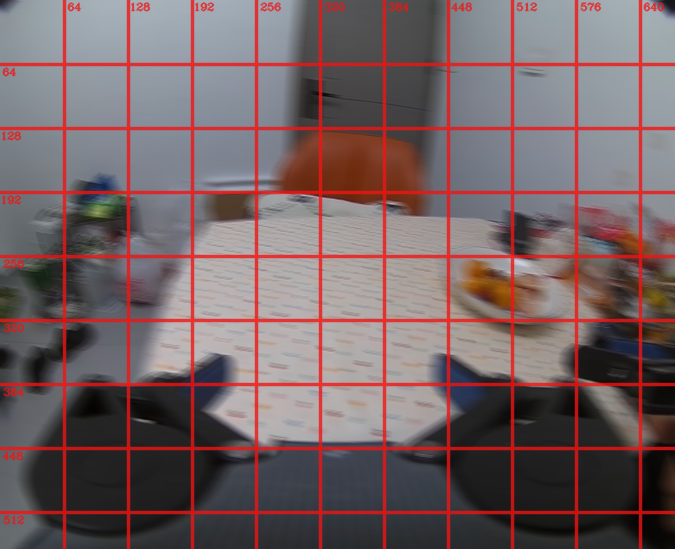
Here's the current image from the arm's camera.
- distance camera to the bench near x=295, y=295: 43.2cm
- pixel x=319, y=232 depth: 62.6cm
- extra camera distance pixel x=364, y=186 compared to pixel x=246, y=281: 56.2cm
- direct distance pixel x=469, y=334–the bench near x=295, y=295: 24.2cm
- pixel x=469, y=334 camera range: 38.3cm
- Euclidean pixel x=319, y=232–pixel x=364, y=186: 46.6cm
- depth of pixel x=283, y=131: 167.7cm
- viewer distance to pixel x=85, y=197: 135.8cm
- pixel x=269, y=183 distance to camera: 180.1cm
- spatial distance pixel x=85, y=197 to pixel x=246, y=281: 168.6cm
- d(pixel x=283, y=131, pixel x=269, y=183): 32.8cm
